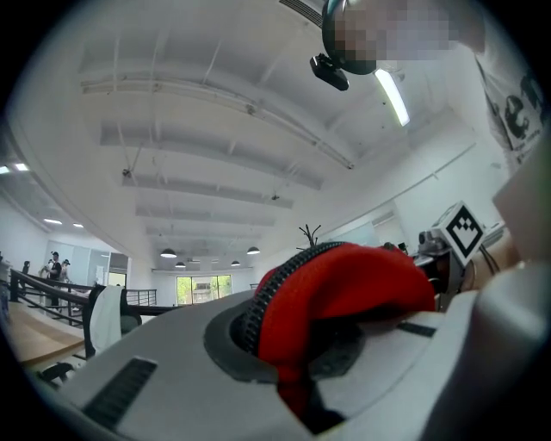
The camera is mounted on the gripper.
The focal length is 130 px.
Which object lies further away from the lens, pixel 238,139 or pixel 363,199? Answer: Of pixel 238,139 and pixel 363,199, the more remote from the camera is pixel 363,199.
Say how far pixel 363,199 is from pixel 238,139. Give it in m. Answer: In the real scene, pixel 363,199 and pixel 238,139 are separated by 3.32 metres, point to point.
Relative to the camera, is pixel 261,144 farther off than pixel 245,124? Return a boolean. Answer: True
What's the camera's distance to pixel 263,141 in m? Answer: In camera coordinates, pixel 263,141 has a depth of 2.52 metres.
